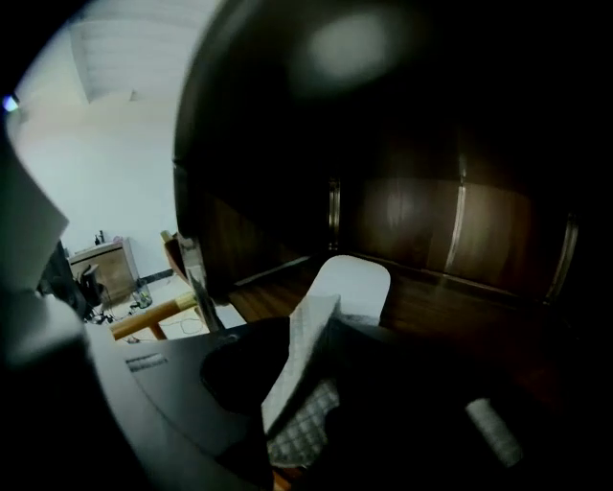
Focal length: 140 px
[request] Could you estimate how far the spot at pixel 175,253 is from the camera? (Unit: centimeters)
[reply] approx. 22.2 cm
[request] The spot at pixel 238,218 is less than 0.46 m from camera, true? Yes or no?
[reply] yes
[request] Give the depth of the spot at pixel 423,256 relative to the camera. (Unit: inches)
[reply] approx. 12.5 in
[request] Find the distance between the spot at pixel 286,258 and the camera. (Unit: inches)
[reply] approx. 14.8 in
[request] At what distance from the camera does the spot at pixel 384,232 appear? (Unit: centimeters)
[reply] approx. 38.8 cm
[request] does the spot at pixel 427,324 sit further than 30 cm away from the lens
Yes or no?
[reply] no
